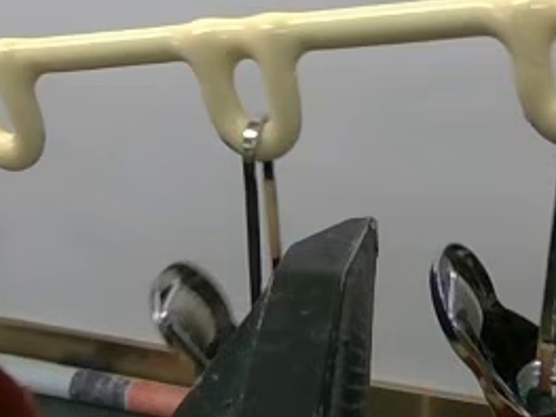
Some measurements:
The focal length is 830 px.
Prompt: What depth does the camera see the surface at (356, 30) at? Roughly is fine. Use a full sentence.
Response: The estimated depth of the surface at (356, 30) from the camera is 11 centimetres.

Prompt: What's the distance between the surface at (470, 346) and the surface at (320, 316)? Roughly is fine. Use a full sentence.
Response: The surface at (470, 346) and the surface at (320, 316) sit about 4 centimetres from each other.

Prompt: how far away is the surface at (470, 346) from the camera in this shot
Roughly is fine. Use a full sentence.
Response: From the viewpoint of this photo, the surface at (470, 346) is 11 centimetres away.

